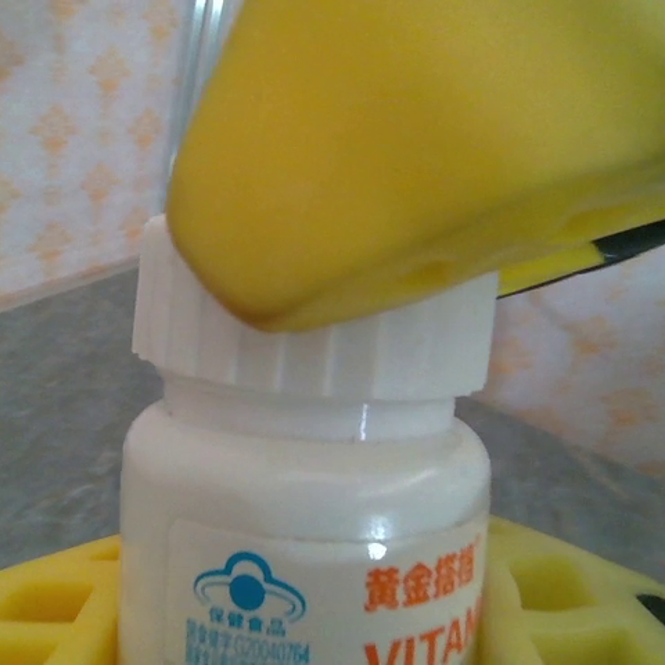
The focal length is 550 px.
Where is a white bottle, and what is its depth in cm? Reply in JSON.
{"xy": [305, 478], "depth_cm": 5.3}
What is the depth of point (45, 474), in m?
0.367
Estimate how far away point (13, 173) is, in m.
0.531
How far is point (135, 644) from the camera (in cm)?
6.0
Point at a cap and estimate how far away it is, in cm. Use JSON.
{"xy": [424, 349], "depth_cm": 5.5}
